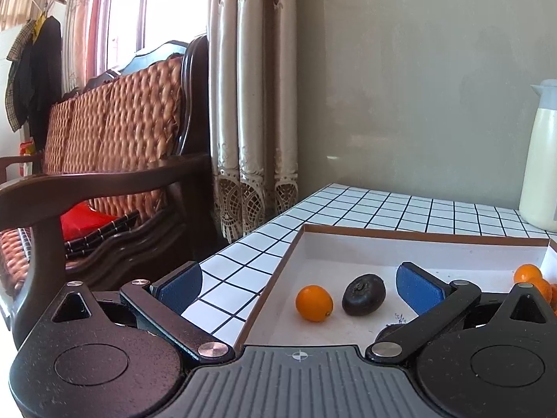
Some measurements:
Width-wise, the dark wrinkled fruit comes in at 0.045 metres.
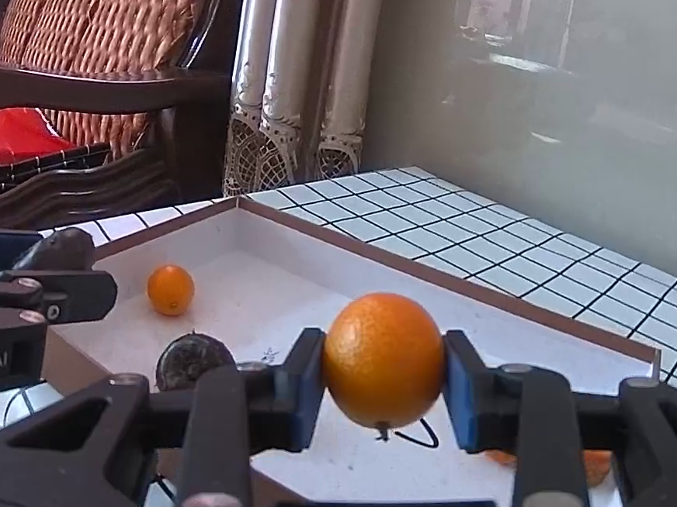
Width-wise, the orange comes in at 0.030 metres.
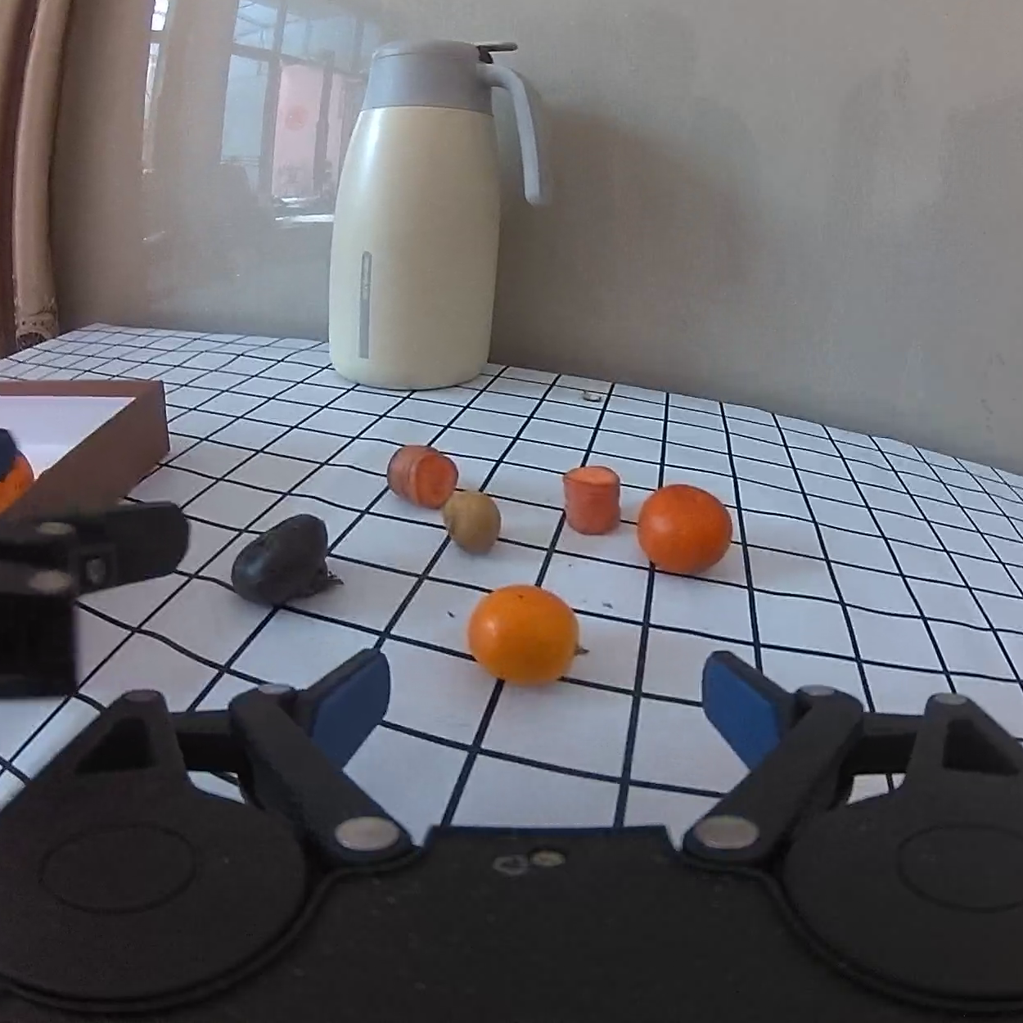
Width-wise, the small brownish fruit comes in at 0.029 metres.
